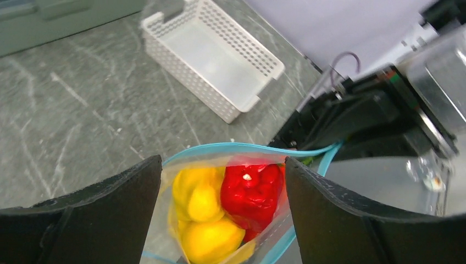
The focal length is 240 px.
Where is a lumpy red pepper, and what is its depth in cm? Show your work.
Position in the image: (251, 189)
Edges: (220, 192), (276, 206)
Size in the image = √((276 − 220)² + (206 − 192)²) = 58 px
Actual size ≈ 6.0 cm
Distance from the camera = focal length × actual size ÷ size in the image = 240 × 6.0 ÷ 58 = 24.8 cm
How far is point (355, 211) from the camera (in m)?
0.068
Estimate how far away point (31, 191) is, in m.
0.383
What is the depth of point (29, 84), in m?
0.444
